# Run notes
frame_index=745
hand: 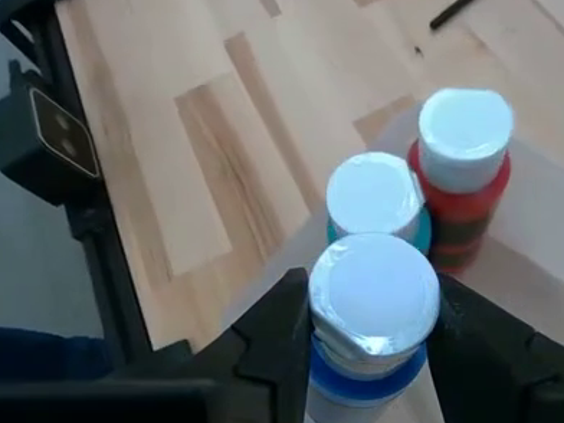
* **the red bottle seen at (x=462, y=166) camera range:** 5 inches
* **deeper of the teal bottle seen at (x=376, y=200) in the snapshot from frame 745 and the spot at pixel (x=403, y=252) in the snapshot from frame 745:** the teal bottle seen at (x=376, y=200) in the snapshot from frame 745
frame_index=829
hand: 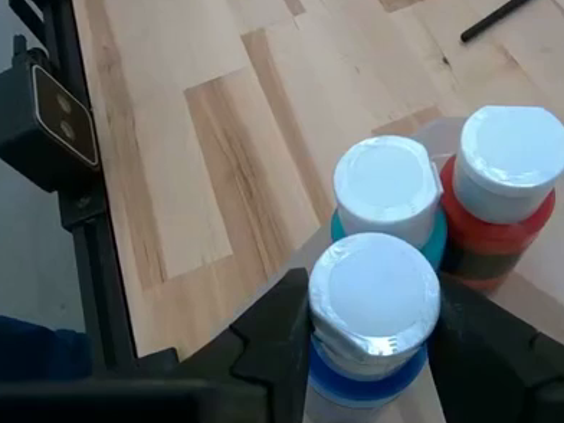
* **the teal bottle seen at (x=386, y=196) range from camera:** 4 inches
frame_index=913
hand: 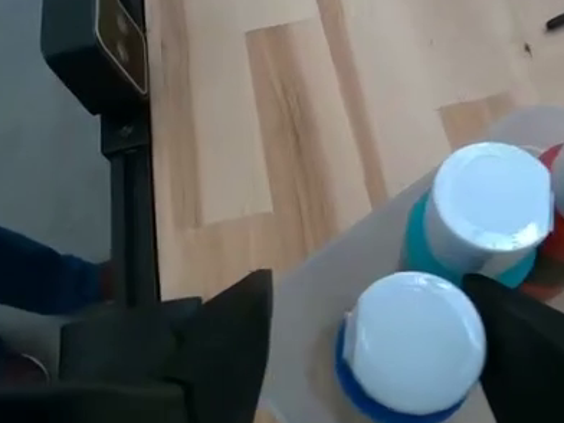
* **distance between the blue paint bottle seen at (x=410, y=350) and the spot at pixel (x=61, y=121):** 58 inches
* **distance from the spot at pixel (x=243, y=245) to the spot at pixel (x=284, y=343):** 2 inches
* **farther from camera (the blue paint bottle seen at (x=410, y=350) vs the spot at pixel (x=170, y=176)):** the spot at pixel (x=170, y=176)
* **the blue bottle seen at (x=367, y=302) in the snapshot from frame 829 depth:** 3 inches
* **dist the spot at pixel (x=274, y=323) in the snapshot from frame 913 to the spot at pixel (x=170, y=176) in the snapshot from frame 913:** 3 inches
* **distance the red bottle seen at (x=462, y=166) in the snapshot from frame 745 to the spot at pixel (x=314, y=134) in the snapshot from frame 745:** 6 inches
